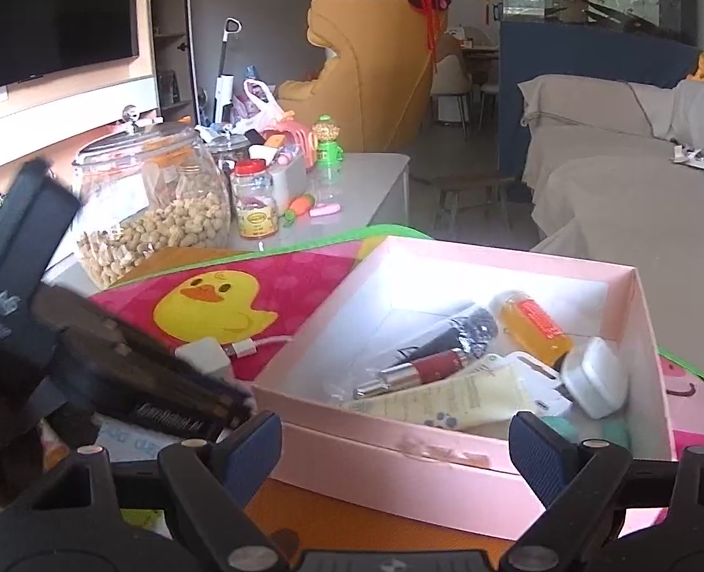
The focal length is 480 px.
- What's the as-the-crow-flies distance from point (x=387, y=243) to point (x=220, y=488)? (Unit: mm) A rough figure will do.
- about 308 mm
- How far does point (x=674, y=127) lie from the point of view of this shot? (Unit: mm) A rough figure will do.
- about 1520 mm
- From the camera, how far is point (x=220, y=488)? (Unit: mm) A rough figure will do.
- about 74 mm
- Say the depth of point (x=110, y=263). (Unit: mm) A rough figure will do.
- about 658 mm
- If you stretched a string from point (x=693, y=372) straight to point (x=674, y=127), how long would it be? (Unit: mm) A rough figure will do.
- about 1740 mm
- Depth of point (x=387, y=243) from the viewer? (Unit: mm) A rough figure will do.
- about 371 mm
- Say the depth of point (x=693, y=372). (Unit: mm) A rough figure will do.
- about 304 mm
